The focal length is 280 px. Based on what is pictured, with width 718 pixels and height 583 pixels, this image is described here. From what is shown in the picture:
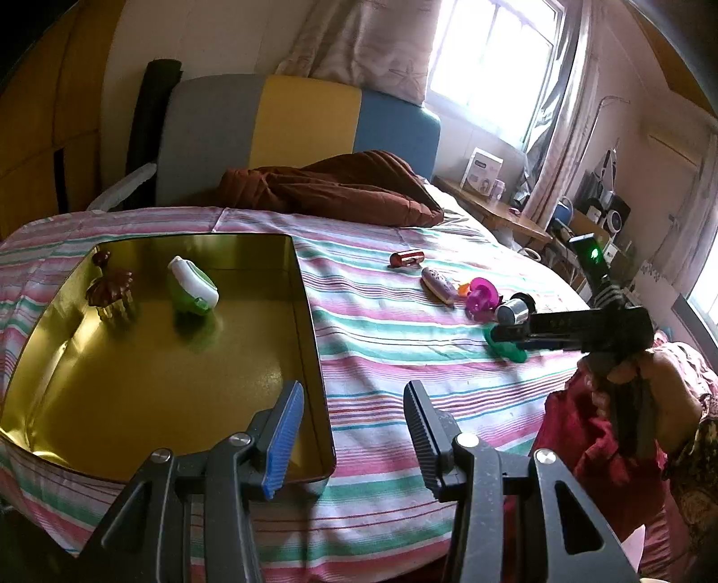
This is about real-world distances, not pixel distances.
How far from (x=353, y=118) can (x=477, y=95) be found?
0.947m

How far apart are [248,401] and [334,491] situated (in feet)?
0.328

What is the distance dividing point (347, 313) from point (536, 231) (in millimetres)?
1304

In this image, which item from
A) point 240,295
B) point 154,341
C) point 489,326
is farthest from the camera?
point 489,326

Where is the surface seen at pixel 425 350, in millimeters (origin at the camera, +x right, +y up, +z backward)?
(84, -44, -311)

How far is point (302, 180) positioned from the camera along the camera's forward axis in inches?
21.10

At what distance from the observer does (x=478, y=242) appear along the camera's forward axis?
0.680 m

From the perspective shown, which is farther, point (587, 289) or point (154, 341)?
point (587, 289)

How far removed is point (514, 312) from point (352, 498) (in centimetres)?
35.0

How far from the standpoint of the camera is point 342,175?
68.3 cm

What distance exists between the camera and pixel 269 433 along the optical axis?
7.9cm

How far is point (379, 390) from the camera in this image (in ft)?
0.782

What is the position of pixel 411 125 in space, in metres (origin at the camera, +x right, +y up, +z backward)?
(0.240, 0.771, -0.932)

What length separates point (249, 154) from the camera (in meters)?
0.834

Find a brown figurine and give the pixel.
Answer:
[111,287]

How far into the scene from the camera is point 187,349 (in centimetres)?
22.7

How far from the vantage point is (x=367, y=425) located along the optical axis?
213 mm

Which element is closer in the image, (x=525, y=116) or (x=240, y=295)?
(x=240, y=295)

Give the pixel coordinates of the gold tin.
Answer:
(306, 324)
